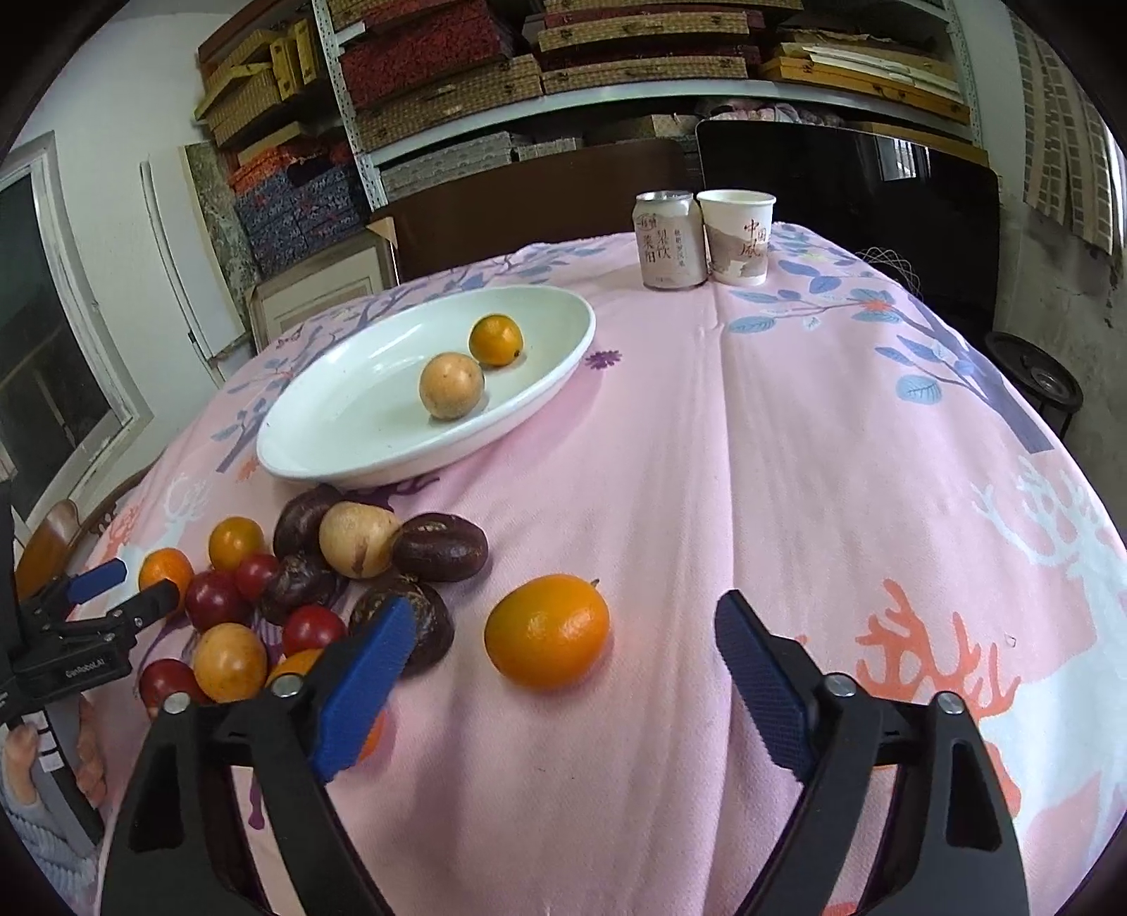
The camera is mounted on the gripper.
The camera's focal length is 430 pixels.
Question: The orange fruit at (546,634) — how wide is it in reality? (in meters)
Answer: 0.035 m.

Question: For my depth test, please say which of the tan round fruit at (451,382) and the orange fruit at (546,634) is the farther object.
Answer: The tan round fruit.

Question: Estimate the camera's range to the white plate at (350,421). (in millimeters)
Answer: 294 mm.

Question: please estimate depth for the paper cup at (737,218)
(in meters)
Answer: 0.298 m.

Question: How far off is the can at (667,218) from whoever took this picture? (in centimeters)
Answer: 32.1 cm.

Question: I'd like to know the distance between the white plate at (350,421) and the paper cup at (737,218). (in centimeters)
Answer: 35.4 cm.

